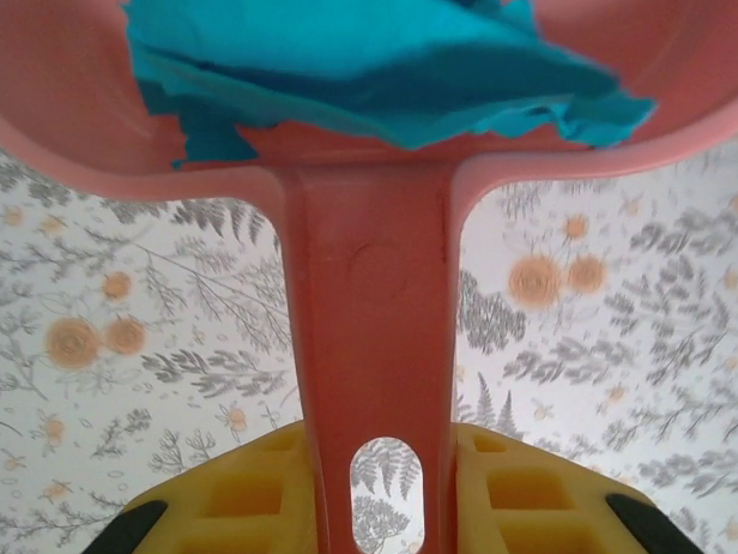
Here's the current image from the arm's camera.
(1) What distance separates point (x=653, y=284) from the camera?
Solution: 366 millimetres
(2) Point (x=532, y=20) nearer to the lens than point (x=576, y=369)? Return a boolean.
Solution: True
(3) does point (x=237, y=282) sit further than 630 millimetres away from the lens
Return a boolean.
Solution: False
